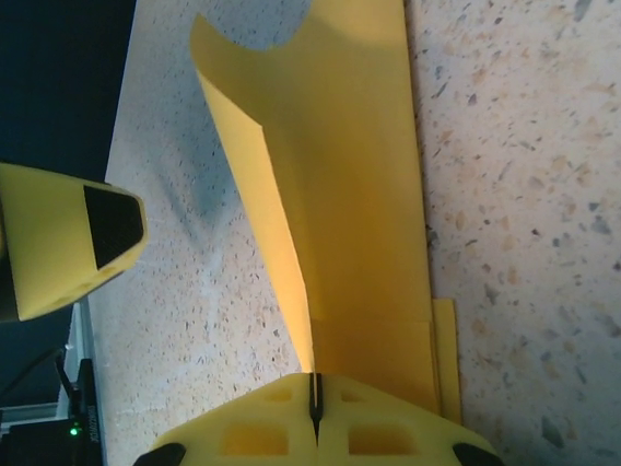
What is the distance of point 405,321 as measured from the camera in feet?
0.294

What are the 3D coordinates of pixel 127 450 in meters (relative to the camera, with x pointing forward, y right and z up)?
(0.292, -0.127, -0.150)

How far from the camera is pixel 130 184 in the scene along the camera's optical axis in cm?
38.2

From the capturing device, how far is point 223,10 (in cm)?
21.9

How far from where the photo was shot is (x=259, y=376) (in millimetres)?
145

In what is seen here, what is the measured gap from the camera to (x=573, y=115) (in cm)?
6.8

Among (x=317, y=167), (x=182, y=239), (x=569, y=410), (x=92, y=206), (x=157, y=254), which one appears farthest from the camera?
(x=157, y=254)

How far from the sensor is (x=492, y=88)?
81mm

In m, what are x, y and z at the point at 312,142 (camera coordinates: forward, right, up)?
(0.119, 0.000, 0.025)

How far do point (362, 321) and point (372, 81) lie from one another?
5.8cm

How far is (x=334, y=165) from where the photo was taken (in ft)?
0.366

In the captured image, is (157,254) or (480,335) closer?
(480,335)

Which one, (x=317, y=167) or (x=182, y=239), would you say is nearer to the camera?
(x=317, y=167)

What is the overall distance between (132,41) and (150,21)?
90 millimetres

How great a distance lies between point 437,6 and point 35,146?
58.4 cm

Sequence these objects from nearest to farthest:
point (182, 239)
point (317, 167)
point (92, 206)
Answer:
point (317, 167), point (92, 206), point (182, 239)

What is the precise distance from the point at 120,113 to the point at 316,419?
48.9 centimetres

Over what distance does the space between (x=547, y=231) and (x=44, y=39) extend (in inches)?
23.62

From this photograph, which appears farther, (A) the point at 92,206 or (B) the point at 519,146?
(A) the point at 92,206

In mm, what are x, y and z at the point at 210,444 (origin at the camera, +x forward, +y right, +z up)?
(63, -15, -31)

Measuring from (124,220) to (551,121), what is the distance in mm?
128

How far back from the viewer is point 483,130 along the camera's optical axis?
0.082 metres

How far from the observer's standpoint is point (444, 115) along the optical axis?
0.297ft
